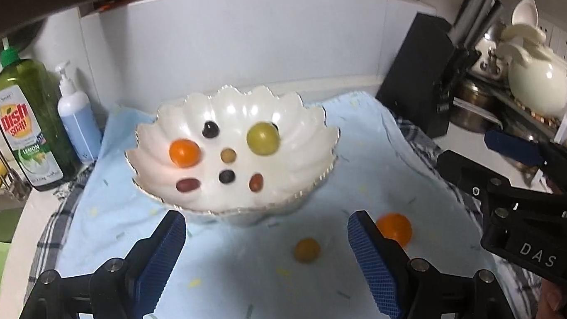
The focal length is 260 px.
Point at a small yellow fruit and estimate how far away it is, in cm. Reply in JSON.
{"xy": [307, 250], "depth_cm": 24.2}
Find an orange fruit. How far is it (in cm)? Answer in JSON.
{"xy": [394, 228], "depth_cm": 24.1}
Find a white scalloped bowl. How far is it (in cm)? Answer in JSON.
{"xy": [311, 130], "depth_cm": 37.3}
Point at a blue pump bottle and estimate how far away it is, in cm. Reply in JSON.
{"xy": [77, 122], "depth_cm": 32.3}
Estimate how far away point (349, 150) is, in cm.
39.6
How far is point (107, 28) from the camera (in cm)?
32.3
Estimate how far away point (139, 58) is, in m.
0.374
